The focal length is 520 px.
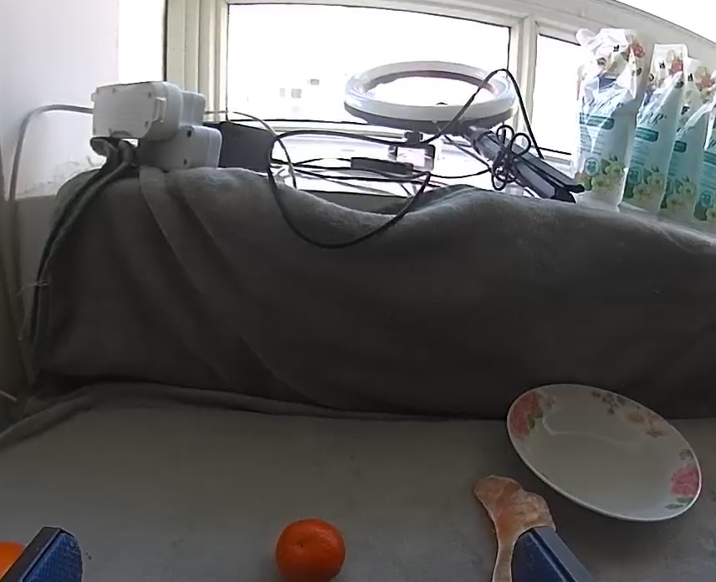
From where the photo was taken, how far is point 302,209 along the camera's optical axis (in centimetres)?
35.1

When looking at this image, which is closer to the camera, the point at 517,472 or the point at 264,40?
the point at 517,472

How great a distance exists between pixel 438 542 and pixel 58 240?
354 mm

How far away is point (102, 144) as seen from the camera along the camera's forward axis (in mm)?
393

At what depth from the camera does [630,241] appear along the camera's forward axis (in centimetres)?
39.7

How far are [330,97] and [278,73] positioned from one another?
0.427 ft

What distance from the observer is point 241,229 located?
14.49 inches

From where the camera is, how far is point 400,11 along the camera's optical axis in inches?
41.51

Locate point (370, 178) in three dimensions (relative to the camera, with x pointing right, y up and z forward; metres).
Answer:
(0.012, 0.097, 0.436)

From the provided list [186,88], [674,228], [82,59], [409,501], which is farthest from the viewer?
[186,88]

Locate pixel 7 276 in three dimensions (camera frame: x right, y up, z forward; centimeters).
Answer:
(-31.4, 2.6, 38.8)

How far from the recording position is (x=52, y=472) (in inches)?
12.46

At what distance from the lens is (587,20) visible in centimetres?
99.8

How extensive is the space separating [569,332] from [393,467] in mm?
192

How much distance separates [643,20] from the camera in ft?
3.290

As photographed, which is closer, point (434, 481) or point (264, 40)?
point (434, 481)

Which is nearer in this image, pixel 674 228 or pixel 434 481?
pixel 434 481

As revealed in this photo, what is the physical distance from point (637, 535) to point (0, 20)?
2.162 ft

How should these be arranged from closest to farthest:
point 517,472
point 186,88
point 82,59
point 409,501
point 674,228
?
point 409,501 < point 517,472 < point 674,228 < point 82,59 < point 186,88

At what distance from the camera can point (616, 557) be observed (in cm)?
29.2

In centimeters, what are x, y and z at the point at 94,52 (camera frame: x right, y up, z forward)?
(-29.8, 30.2, 51.2)

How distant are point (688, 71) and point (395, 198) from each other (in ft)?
1.489

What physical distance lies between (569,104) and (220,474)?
115.7 centimetres
